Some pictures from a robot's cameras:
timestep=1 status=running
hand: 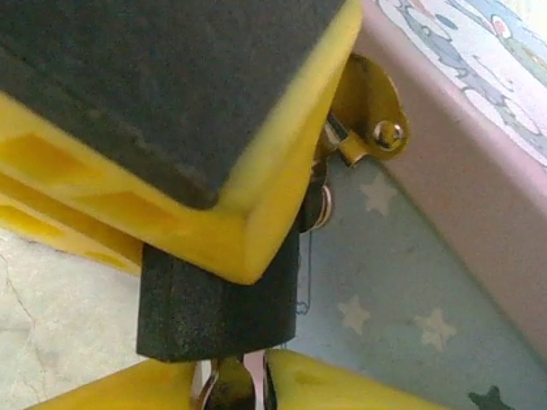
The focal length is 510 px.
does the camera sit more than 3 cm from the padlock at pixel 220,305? yes
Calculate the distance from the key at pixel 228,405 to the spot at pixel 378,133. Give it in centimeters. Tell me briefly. Straight line: 5.3 cm.
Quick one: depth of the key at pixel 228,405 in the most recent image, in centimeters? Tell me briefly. About 8.5 cm.
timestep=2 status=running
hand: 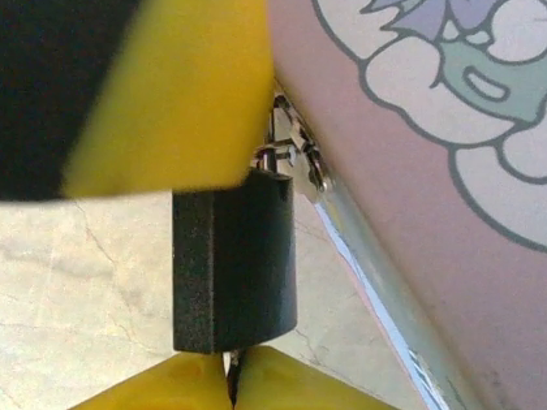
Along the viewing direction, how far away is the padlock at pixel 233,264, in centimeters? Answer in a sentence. I'd estimate 7.4 cm.
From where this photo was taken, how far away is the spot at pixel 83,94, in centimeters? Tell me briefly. Depth: 3.9 cm.
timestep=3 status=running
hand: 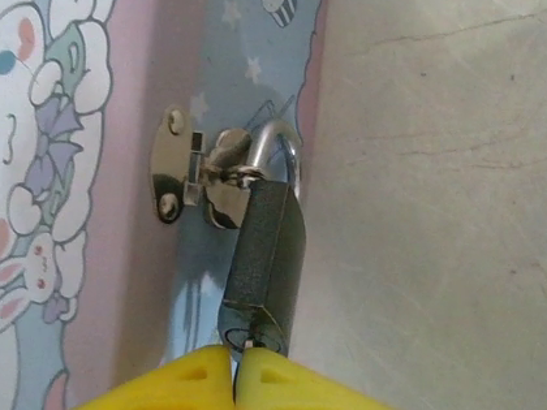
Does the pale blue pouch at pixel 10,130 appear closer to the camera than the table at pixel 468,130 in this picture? yes
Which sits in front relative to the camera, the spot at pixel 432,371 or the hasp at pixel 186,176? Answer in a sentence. The hasp at pixel 186,176 is closer.
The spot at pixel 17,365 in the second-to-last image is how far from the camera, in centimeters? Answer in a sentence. It's 13.7 cm away.
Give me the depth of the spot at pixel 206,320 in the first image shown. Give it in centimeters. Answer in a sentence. I'd estimate 7.1 cm.
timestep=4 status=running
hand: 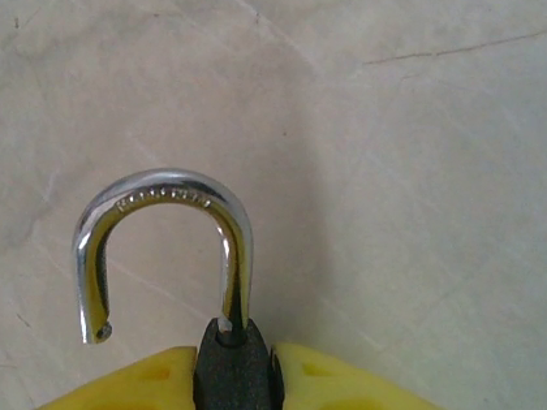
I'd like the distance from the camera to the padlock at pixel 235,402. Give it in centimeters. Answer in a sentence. The depth is 7.4 cm.
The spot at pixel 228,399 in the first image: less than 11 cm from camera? yes
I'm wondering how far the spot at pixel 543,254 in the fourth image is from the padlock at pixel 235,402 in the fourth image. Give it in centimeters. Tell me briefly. Roughly 5.1 cm in a straight line.
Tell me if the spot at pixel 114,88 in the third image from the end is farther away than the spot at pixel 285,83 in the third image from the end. no
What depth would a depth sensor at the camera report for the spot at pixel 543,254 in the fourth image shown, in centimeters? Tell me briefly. 8.0 cm.
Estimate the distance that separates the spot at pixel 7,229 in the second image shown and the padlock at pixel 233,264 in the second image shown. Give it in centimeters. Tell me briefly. ~11.0 cm
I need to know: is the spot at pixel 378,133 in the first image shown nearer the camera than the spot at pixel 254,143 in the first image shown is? no
